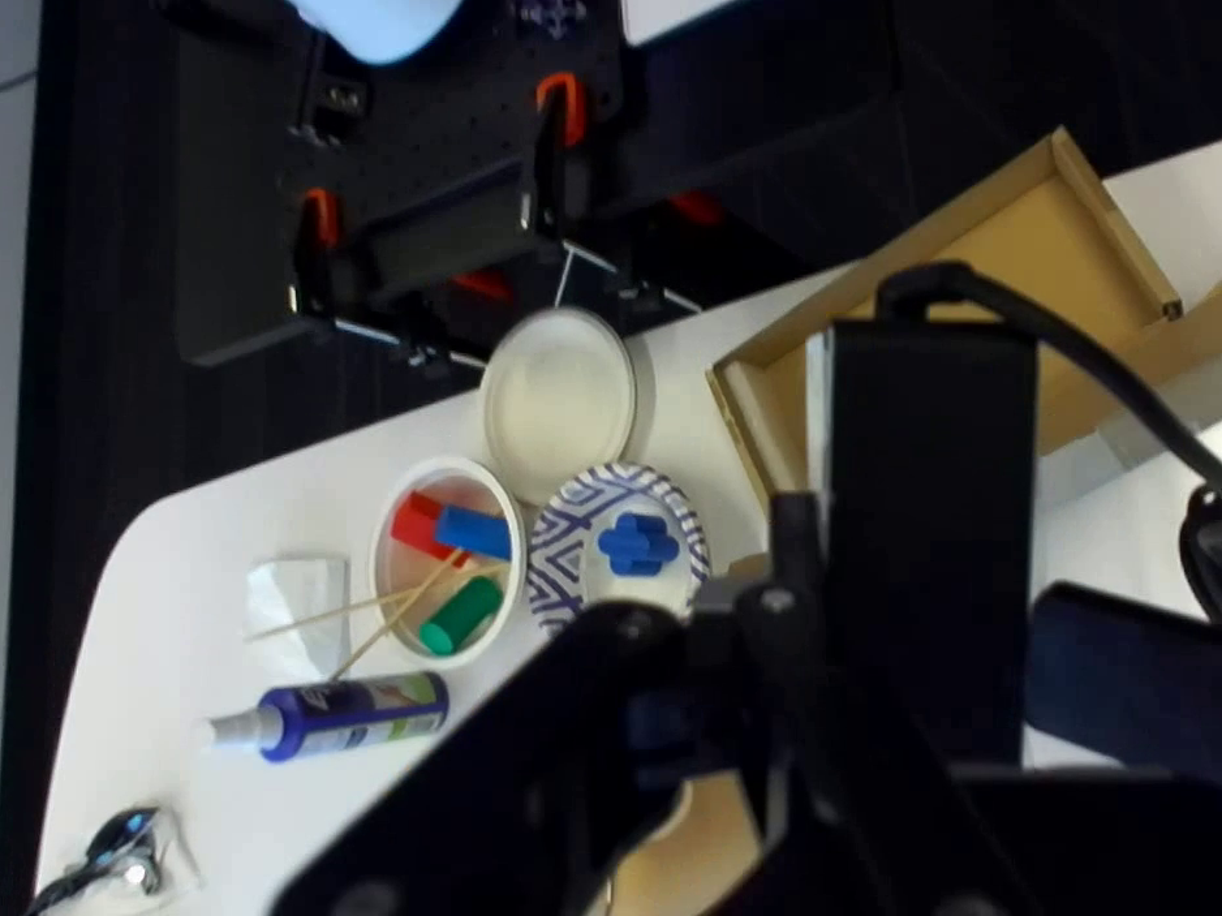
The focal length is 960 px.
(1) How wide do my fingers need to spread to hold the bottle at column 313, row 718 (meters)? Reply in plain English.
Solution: Edge to edge, the bottle at column 313, row 718 spans 0.048 m.
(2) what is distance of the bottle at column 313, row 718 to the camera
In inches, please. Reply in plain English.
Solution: Along the camera's viewing axis, the bottle at column 313, row 718 is 26.4 in out.
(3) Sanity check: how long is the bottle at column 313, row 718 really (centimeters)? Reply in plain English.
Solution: From one end to the other, the bottle at column 313, row 718 is roughly 17.9 cm.
